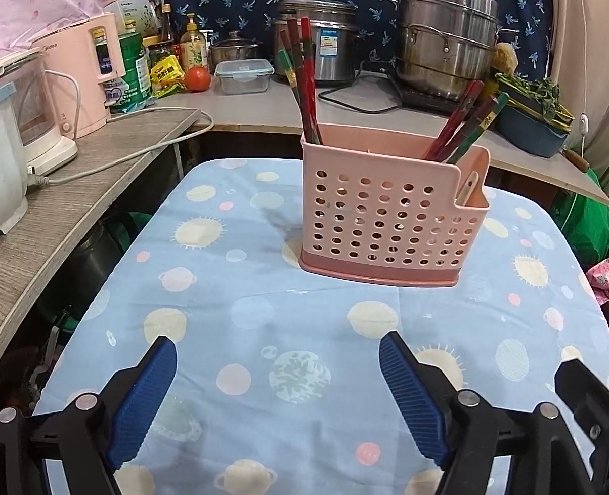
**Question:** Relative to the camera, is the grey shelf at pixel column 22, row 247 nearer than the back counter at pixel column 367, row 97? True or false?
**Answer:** true

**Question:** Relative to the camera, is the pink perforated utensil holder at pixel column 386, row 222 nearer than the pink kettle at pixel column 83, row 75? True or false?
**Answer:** true

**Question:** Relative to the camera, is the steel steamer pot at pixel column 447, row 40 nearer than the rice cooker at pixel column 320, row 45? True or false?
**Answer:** true

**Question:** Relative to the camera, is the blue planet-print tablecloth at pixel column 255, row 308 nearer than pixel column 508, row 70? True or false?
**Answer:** true

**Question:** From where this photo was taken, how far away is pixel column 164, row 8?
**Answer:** 0.718 metres.

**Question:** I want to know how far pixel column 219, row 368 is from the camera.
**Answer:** Somewhere near 0.249 metres.

